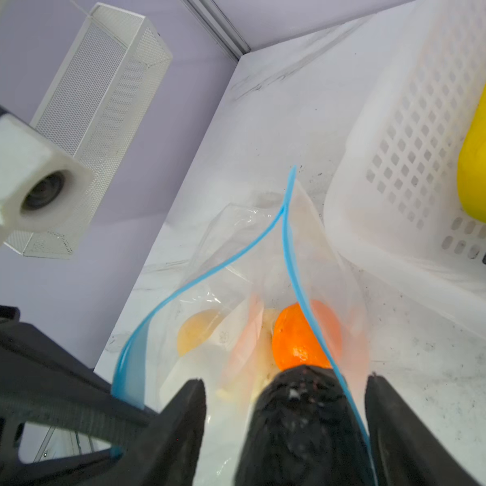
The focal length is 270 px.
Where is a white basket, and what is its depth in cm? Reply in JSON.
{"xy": [120, 33], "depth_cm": 41.8}
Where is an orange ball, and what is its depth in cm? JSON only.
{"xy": [296, 343], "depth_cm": 21.6}
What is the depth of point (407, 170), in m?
0.20
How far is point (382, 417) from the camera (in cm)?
7.9
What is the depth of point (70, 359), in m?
0.11
